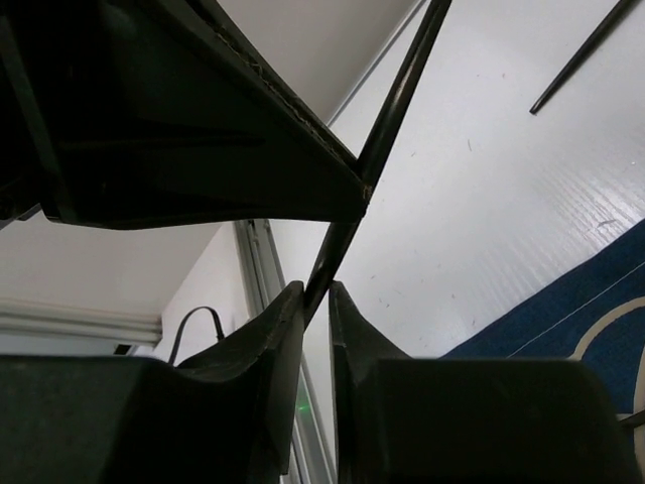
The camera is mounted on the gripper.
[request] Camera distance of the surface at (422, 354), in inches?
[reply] ~11.4 in
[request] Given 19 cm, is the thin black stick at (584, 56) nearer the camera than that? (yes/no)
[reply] No
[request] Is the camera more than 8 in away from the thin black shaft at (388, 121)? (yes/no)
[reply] No
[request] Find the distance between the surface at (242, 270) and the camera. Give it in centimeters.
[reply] ~53.4 cm
